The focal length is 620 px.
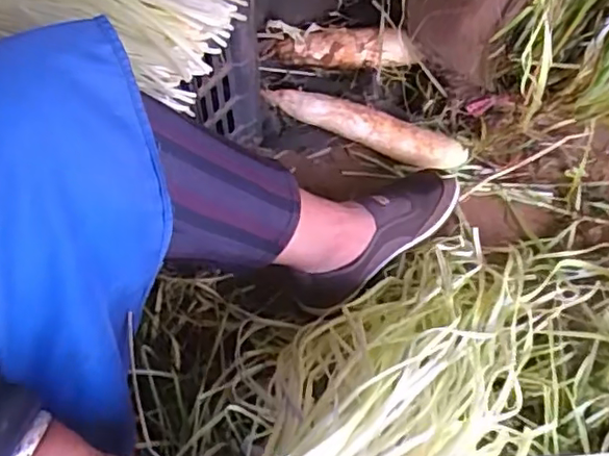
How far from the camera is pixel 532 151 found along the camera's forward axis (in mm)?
865

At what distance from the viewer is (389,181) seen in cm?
82.1

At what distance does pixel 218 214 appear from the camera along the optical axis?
1.690 ft

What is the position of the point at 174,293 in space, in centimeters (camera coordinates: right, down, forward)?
(-15.1, 7.2, 71.8)

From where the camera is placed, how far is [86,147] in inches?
15.50

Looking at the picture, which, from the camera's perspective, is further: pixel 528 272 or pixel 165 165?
pixel 528 272

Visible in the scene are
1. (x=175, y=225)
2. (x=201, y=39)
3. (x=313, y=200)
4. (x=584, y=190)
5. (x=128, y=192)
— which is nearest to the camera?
(x=128, y=192)

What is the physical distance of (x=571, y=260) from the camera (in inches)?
30.96

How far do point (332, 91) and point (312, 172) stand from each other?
119mm

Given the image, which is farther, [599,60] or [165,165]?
[599,60]

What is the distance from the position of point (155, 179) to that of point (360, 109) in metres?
0.448

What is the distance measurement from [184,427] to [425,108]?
52.9 centimetres

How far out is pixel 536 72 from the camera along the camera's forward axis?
0.538 metres

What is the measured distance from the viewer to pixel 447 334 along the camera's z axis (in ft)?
2.020

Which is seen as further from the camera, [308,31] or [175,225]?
[308,31]

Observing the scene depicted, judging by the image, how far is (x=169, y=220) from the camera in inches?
18.68

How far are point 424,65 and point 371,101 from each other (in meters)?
0.123

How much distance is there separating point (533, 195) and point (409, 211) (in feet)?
0.685

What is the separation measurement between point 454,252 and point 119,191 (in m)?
0.461

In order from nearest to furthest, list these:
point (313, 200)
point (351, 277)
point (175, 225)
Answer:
point (175, 225)
point (313, 200)
point (351, 277)

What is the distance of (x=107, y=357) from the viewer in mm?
447

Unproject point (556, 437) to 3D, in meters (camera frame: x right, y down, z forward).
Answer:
(0.232, 0.190, 0.615)

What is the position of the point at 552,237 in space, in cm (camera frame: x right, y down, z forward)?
(31.1, 0.8, 80.5)
